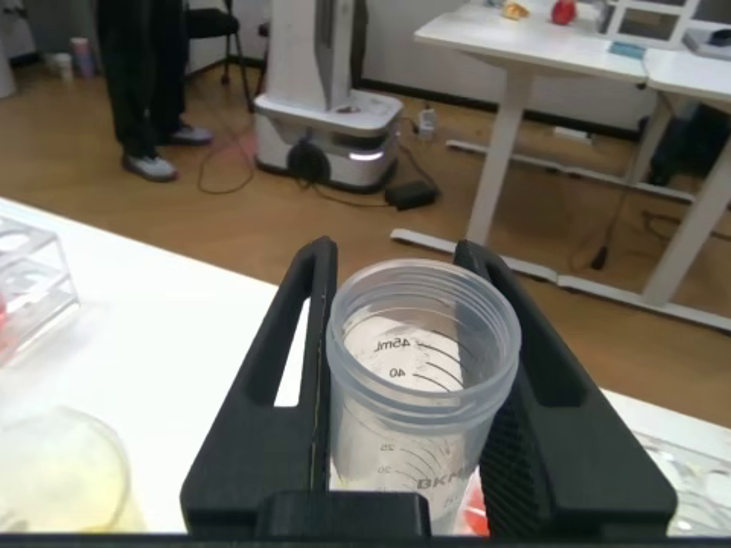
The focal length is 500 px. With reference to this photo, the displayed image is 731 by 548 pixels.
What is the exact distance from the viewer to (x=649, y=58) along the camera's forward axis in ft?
4.409

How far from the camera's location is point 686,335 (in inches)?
61.08

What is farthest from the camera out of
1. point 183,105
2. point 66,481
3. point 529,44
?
point 183,105

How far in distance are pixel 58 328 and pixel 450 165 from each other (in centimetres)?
216.5

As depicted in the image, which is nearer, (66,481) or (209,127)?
(66,481)

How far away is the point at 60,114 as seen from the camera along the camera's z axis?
245.8 centimetres

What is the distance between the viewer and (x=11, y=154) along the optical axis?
2099 mm

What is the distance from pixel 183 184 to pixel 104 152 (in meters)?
0.479

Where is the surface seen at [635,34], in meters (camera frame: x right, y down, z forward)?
(0.825, -0.732, 1.516)

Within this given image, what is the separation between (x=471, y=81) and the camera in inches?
119.31

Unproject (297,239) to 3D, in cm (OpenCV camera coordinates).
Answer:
(-24.3, -12.3, 177.4)

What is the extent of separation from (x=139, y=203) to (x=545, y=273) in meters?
1.519

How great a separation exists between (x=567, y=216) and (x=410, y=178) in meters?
0.686

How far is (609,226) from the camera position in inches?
80.97

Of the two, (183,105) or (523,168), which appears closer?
(183,105)

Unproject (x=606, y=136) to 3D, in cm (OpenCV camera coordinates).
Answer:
(140.9, -80.4, 290.1)

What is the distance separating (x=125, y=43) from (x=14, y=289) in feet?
5.541

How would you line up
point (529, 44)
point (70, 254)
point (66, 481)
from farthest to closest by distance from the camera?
point (529, 44)
point (70, 254)
point (66, 481)

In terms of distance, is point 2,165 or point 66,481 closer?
point 66,481

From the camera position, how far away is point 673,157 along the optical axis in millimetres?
2349

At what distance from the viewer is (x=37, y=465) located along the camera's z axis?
216 mm

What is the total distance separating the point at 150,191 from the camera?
1.944 metres

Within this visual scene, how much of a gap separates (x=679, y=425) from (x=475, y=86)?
2.984 metres
